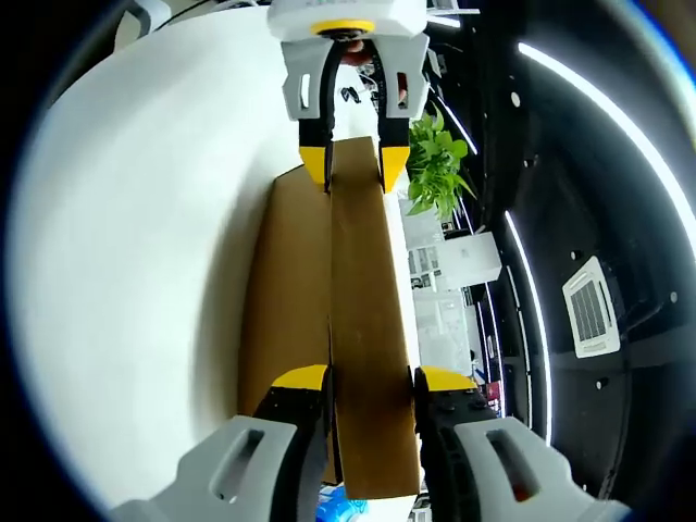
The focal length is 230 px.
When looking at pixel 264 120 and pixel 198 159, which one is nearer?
pixel 198 159

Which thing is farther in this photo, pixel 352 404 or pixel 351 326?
pixel 351 326

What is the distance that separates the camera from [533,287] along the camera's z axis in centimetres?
325.6

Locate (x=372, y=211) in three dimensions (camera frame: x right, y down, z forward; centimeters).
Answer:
(0.5, -3.8, 15.9)

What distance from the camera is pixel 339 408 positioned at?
99 millimetres

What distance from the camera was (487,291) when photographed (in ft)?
15.972

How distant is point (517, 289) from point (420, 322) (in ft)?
13.466

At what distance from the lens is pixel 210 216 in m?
0.160

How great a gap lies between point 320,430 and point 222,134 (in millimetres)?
260

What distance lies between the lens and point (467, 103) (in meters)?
3.597

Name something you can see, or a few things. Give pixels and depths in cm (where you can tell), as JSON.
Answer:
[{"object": "white table", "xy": [143, 219]}, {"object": "lid", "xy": [370, 327], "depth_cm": 11.9}, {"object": "green plant", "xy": [436, 163], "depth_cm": 62.9}]

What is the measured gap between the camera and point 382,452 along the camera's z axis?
8.4 centimetres

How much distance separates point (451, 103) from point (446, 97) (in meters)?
0.267

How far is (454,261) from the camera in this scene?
16.291 feet

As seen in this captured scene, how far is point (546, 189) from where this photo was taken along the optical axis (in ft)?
7.667

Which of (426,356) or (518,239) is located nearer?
(426,356)

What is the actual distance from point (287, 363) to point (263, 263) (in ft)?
0.308

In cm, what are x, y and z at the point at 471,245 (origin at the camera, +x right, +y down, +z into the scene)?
(245.5, -47.0, 489.4)
